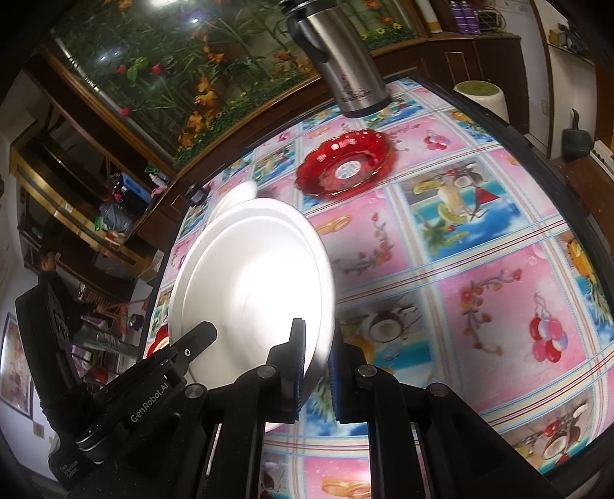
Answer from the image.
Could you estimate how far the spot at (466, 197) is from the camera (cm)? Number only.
22.1
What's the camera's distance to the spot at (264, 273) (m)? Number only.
0.180
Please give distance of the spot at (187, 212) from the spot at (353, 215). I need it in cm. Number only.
61.3
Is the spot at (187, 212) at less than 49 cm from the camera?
Nope
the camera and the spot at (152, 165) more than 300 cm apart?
Nope
